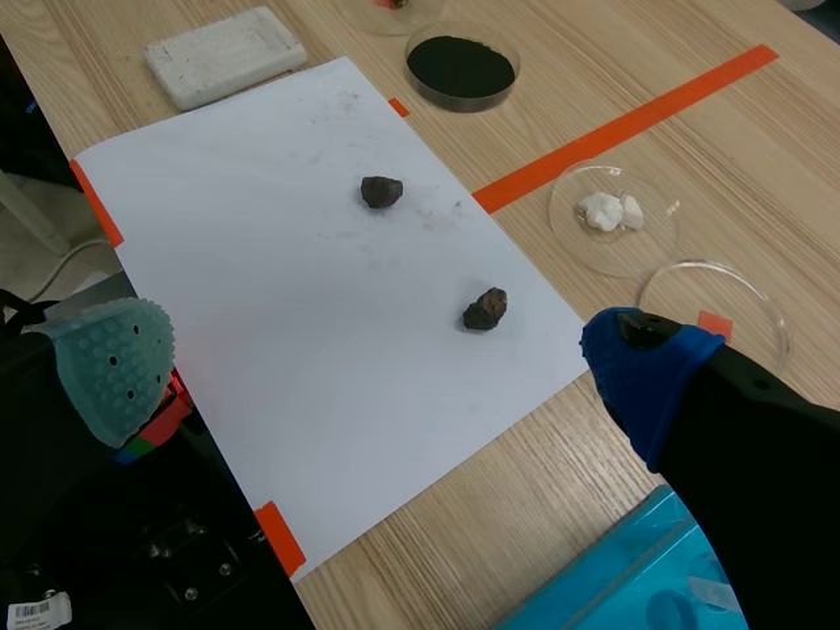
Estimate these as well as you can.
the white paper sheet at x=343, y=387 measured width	21cm
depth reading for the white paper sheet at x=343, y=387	28cm
